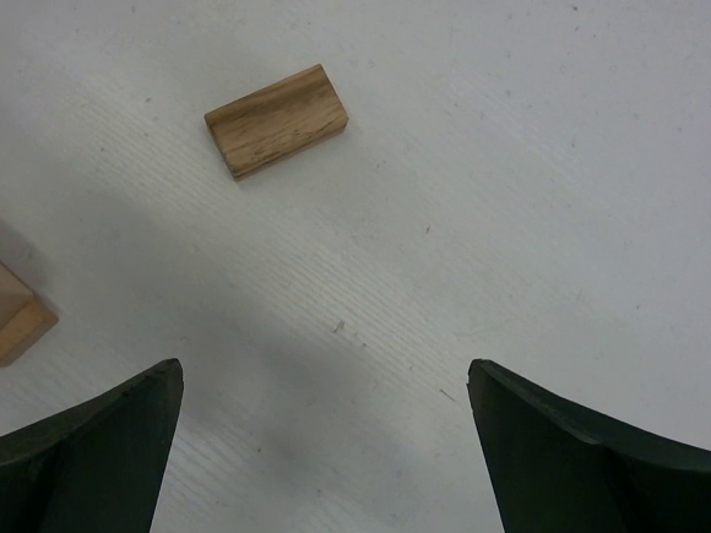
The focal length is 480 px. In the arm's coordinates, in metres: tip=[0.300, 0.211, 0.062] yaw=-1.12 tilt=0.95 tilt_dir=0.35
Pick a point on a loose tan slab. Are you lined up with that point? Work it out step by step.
Loose tan slab: at (275, 120)
Spot straight below the gripper: (309, 350)
Gap right in the picture ~ -0.017 m
Gap up in the picture ~ 0.104 m
Picture right, in the arm's axes = (cos(yaw), sin(yaw)) = (cos(-1.12), sin(-1.12)) = (0.436, -0.900)
Picture up, in the arm's axes = (-sin(yaw), cos(yaw)) = (0.900, 0.436)
Move = gap right * picture right + gap up * picture up = -0.017 * (0.436, -0.900) + 0.104 * (0.900, 0.436) = (0.086, 0.061) m
Target = tip + move = (0.300, 0.211) + (0.086, 0.061) = (0.386, 0.272) m
Distance to move = sqrt(0.086**2 + 0.061**2) = 0.105 m
Lined up (within 0.02 m)? 0.105 >= 0.02, so no
